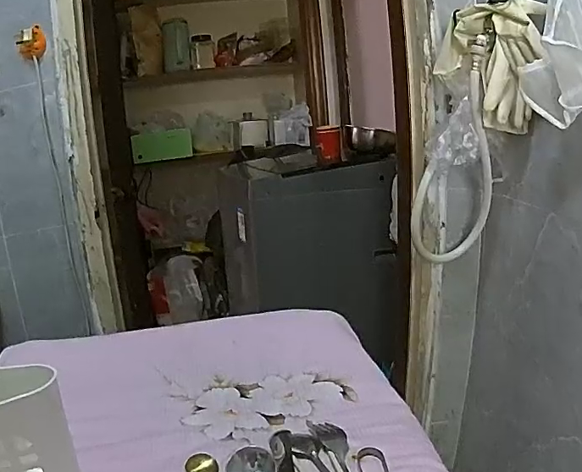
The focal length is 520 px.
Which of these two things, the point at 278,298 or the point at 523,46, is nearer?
the point at 523,46

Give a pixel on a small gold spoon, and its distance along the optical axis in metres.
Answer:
[198, 467], 0.410 metres

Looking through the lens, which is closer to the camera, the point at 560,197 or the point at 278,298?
the point at 560,197

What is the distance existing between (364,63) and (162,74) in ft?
2.820

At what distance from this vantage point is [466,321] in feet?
3.862

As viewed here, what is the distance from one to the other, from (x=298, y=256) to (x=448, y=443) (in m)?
0.656

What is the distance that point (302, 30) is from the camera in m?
2.206

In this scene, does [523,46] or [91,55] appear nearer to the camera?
[523,46]

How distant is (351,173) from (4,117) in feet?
3.000

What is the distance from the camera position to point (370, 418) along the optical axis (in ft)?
1.613

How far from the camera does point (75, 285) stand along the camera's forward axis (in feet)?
3.291

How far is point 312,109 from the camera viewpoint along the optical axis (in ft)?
7.305

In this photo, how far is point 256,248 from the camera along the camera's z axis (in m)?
1.436

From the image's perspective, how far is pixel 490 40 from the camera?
34.54 inches

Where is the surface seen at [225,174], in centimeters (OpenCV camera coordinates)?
(-20.7, -20.4, 168.8)

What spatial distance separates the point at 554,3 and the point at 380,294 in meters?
1.054

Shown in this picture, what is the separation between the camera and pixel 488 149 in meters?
0.971

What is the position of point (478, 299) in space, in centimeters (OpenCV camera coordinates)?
(43.6, 13.0, 115.7)
